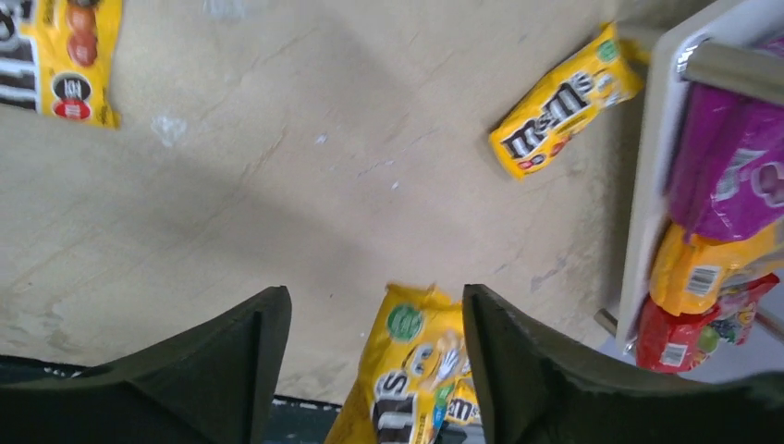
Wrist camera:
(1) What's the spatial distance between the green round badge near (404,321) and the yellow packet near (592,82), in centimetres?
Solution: Measured in 3D, the distance from the green round badge near (404,321) to the yellow packet near (592,82) is 23.8 centimetres.
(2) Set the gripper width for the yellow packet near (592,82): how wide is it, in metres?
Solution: From the image, the width of the yellow packet near (592,82) is estimated at 0.049 metres.
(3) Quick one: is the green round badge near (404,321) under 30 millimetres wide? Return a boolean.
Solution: true
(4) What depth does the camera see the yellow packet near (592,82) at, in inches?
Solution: The yellow packet near (592,82) lies at roughly 11.3 inches from the camera.
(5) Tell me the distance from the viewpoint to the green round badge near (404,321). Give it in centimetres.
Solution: In this image, the depth of the green round badge near (404,321) is roughly 15.8 centimetres.
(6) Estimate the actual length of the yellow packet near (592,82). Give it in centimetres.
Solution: The length of the yellow packet near (592,82) is about 11.2 centimetres.
